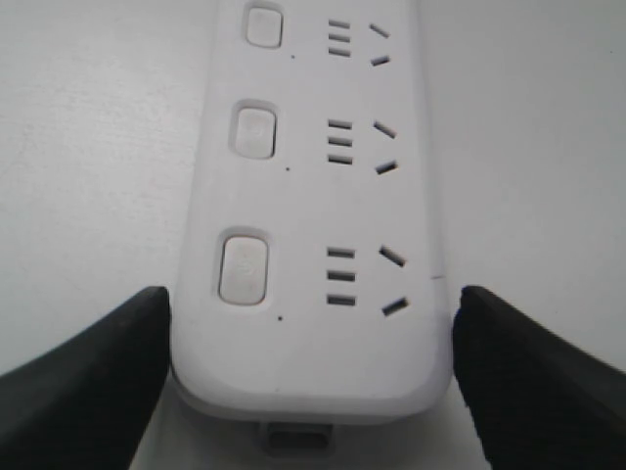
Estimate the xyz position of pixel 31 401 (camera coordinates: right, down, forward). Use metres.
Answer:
(-0.040, 0.027, 0.070)

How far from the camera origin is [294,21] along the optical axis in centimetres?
15.8

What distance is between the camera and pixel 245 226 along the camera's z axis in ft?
0.396

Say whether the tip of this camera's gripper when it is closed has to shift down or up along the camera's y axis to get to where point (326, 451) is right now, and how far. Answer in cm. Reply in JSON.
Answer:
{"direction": "down", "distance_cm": 3.2}

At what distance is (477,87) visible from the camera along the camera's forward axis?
0.213 metres

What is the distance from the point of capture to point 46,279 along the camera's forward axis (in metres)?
0.138

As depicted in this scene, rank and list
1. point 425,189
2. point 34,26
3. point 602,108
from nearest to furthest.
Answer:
point 425,189 < point 34,26 < point 602,108

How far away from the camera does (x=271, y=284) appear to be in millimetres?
115

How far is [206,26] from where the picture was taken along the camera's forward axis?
193mm

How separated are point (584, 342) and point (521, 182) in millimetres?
63

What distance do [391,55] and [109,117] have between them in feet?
0.321

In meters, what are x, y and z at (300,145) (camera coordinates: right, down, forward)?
(-0.003, -0.019, 0.136)

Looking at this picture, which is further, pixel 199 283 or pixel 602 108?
pixel 602 108

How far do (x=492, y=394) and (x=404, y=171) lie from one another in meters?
0.079

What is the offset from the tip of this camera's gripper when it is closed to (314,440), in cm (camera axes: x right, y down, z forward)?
(-0.1, 2.9, 1.1)

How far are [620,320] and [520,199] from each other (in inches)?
2.17

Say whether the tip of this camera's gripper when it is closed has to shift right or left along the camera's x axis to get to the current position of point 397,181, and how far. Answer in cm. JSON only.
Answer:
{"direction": "right", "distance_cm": 2.3}

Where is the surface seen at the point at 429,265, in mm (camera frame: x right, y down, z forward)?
(31, 14, 127)

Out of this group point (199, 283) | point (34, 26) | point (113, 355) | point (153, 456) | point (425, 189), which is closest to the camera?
point (153, 456)

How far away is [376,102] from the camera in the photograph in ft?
0.490

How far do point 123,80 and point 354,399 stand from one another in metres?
0.134

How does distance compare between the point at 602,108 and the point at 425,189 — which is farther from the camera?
the point at 602,108

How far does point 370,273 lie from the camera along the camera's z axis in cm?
12.2

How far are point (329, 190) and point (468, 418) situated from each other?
2.73 inches

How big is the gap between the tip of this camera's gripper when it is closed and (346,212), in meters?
0.034

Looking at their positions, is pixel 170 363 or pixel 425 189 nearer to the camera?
pixel 170 363

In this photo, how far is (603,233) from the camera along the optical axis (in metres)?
0.192
